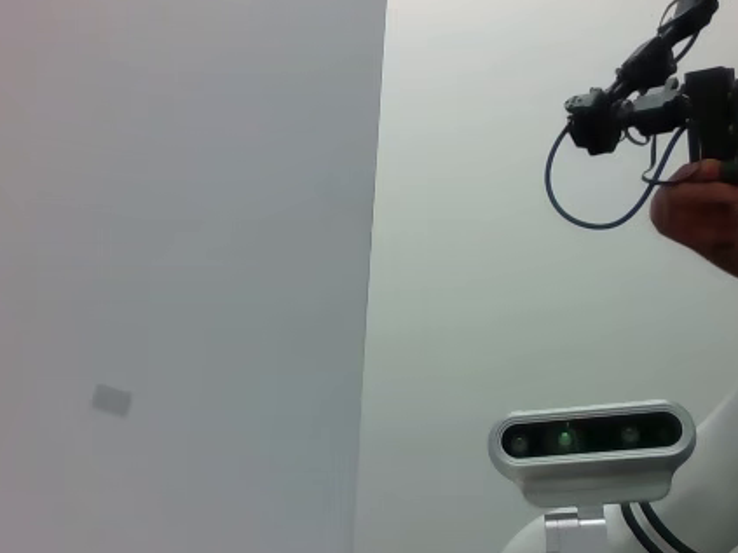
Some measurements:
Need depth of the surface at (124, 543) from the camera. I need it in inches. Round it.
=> roughly 35 inches
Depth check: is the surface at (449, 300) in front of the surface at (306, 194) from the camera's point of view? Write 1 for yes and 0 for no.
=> 0
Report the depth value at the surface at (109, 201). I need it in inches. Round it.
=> roughly 37 inches
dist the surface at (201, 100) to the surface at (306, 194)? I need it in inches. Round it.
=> roughly 5 inches
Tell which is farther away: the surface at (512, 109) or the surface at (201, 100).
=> the surface at (512, 109)
